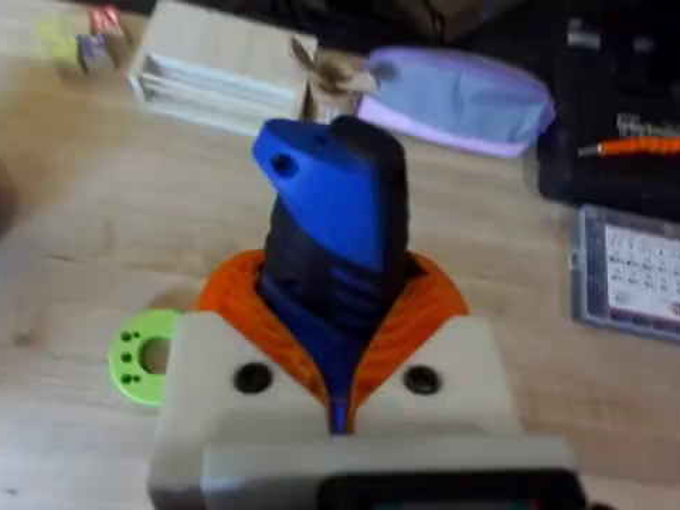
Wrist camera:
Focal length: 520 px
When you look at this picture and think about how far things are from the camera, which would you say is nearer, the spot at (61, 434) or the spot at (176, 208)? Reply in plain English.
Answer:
The spot at (61, 434) is closer.
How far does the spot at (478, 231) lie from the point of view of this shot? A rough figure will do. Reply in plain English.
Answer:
I'd estimate 25 in.
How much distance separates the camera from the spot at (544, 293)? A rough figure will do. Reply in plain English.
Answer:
About 24 in from the camera.
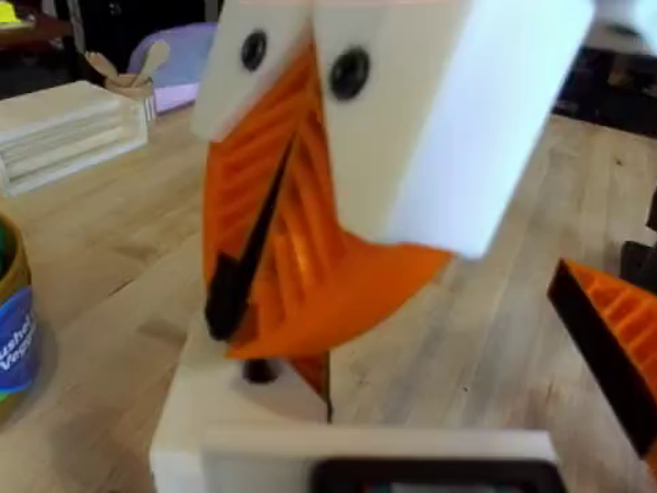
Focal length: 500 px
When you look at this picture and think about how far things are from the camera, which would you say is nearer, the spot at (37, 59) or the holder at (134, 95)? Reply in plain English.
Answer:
The holder at (134, 95) is closer.
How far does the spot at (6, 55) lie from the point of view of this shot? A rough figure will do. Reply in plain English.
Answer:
I'd estimate 116 in.
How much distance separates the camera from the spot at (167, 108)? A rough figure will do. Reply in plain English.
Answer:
About 28 in from the camera.
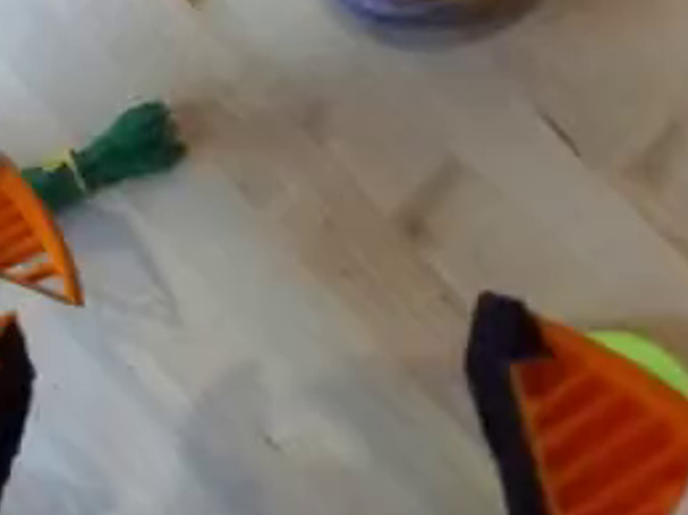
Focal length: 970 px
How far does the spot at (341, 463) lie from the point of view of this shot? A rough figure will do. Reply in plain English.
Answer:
I'd estimate 19 in.
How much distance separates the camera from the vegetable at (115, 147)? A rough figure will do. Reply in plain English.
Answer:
About 19 in from the camera.
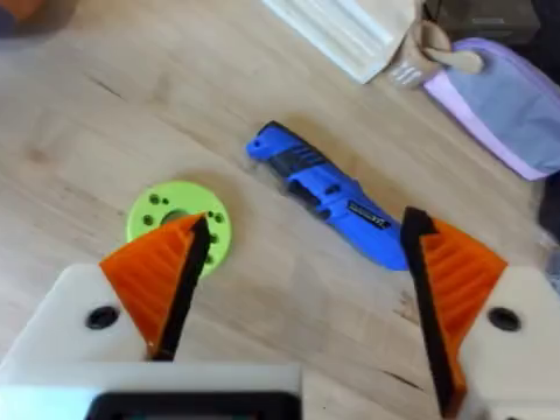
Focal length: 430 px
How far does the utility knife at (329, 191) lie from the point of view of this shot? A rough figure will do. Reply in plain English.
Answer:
I'd estimate 16 in.
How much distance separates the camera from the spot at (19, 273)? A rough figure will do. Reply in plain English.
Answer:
About 13 in from the camera.
